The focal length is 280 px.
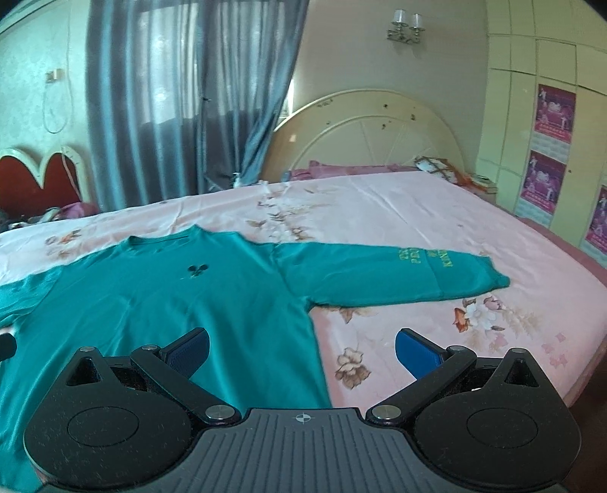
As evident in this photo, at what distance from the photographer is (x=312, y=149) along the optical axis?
5.944 ft

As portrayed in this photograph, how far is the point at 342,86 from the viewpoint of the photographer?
1.647 m

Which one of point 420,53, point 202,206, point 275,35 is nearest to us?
point 202,206

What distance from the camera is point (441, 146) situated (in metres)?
2.064

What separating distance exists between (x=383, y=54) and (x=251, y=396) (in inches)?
85.92

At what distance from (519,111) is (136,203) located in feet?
10.167

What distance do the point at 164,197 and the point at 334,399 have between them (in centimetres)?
179.4

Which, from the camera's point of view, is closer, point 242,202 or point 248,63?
point 242,202

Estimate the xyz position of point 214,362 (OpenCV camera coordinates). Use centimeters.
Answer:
(-10.2, 11.4, 29.8)

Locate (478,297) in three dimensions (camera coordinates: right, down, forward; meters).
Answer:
(0.284, 0.057, 0.396)

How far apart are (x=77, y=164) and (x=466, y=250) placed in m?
2.098

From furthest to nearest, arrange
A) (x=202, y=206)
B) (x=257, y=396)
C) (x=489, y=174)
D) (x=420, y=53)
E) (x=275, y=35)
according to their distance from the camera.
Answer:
(x=489, y=174) → (x=420, y=53) → (x=275, y=35) → (x=202, y=206) → (x=257, y=396)

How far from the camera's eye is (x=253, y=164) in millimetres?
1709

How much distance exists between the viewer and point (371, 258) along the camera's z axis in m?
0.498

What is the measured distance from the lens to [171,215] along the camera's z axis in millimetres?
652

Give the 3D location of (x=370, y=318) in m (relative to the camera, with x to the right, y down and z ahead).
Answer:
(0.090, 0.076, 0.371)

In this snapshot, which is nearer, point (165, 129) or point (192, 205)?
point (192, 205)

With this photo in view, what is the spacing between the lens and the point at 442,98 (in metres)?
1.855

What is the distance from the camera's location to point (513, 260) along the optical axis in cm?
48.0

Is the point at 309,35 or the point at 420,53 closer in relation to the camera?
the point at 309,35

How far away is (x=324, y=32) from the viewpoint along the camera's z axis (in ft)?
4.631

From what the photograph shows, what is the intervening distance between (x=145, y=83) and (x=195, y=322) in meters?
1.672

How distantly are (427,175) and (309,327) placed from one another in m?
0.830
